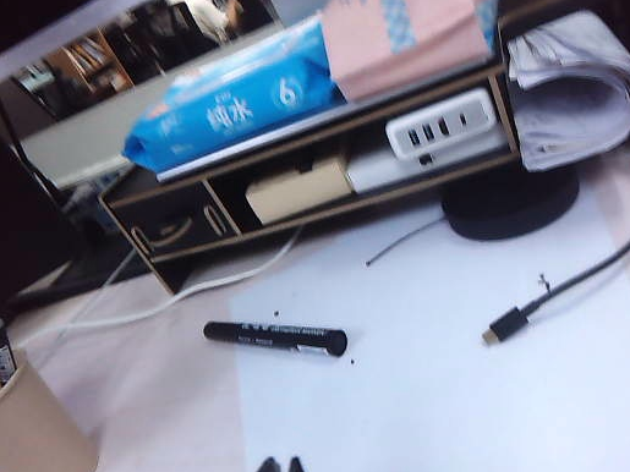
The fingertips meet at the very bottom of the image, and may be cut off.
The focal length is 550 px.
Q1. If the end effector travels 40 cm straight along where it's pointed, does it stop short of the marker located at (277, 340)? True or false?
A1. false

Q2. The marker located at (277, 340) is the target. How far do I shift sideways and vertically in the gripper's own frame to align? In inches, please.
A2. left 1.5 / down 7.0

